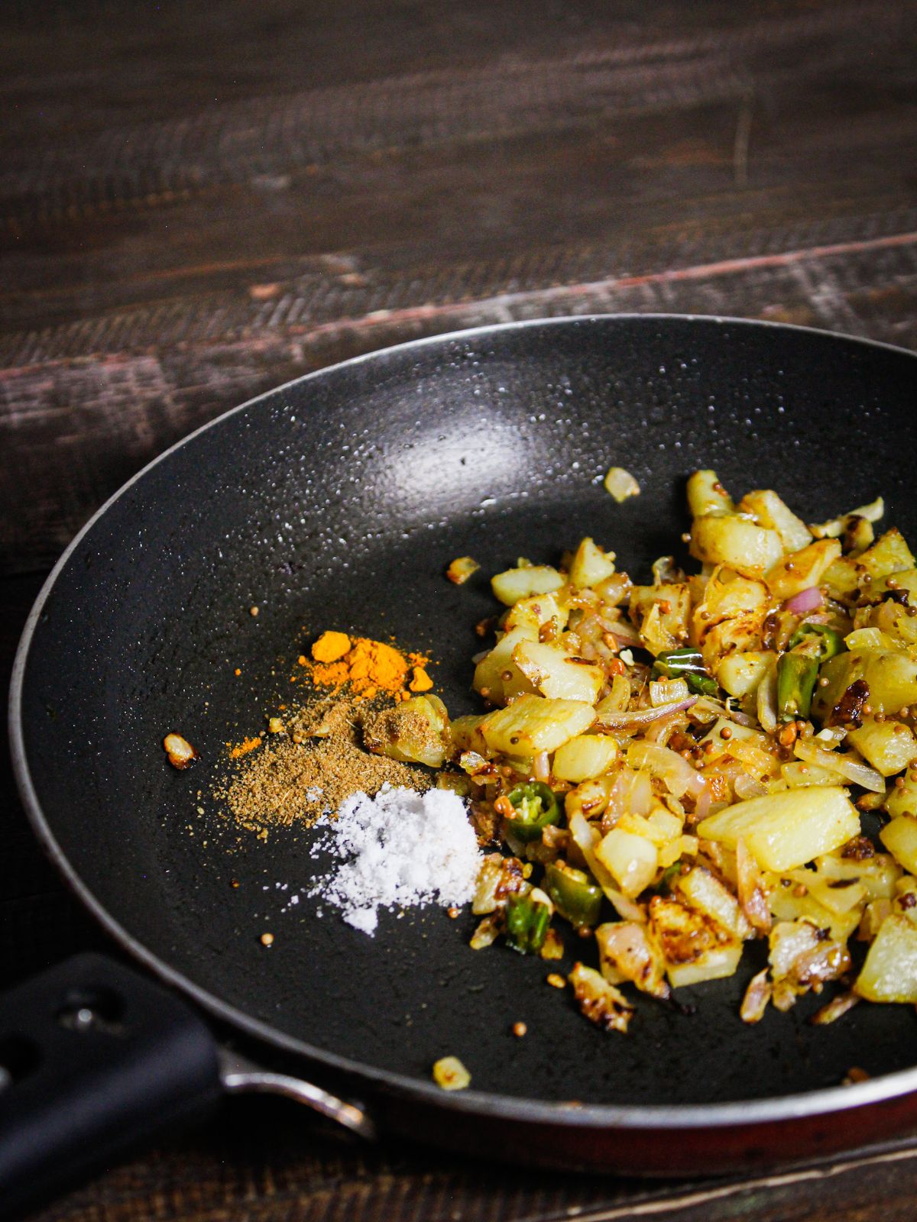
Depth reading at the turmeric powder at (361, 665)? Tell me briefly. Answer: The distance from the camera to the turmeric powder at (361, 665) is 37.4 cm.
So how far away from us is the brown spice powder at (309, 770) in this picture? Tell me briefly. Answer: Looking through the camera, the brown spice powder at (309, 770) is about 35.0 cm away.
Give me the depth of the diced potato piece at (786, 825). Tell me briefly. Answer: From the viewpoint of this photo, the diced potato piece at (786, 825) is 32.1 cm away.
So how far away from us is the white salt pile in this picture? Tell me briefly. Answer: The white salt pile is at a depth of 33.1 cm.
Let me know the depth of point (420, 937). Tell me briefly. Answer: Measured from the camera, point (420, 937) is 32.5 cm away.
